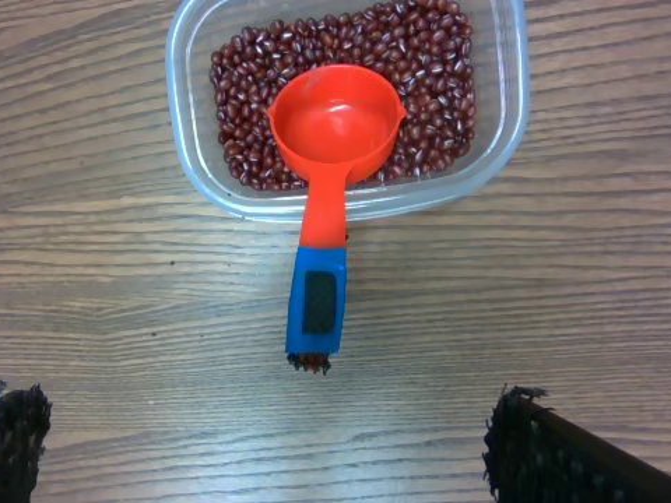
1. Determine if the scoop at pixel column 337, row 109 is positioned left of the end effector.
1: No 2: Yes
1
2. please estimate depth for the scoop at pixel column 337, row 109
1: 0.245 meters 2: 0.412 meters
1
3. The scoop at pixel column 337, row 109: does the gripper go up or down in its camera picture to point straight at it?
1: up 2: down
1
